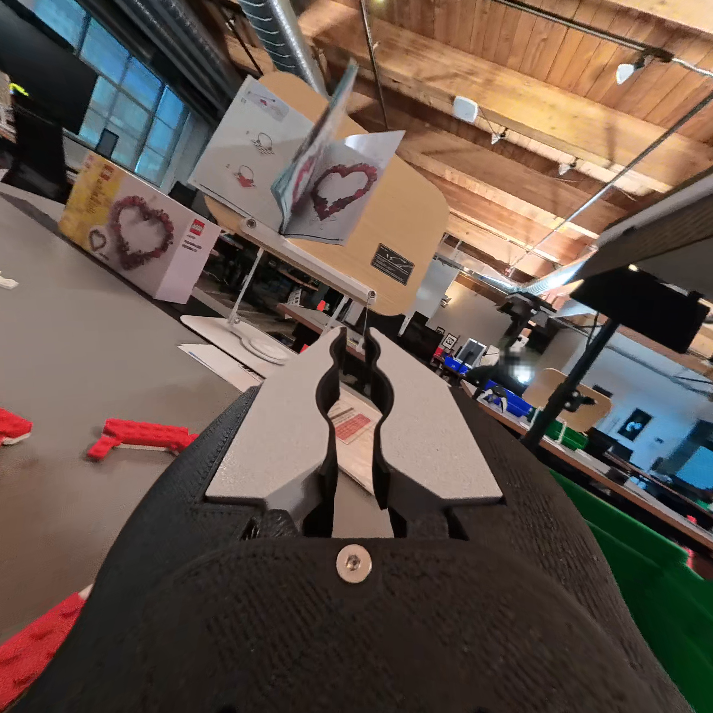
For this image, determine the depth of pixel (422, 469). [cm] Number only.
7.0
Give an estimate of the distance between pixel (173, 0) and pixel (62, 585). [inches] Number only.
238.6
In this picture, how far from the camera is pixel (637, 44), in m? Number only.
2.072
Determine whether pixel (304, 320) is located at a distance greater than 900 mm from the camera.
Yes
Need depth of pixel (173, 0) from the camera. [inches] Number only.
144.1
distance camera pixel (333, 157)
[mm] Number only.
428
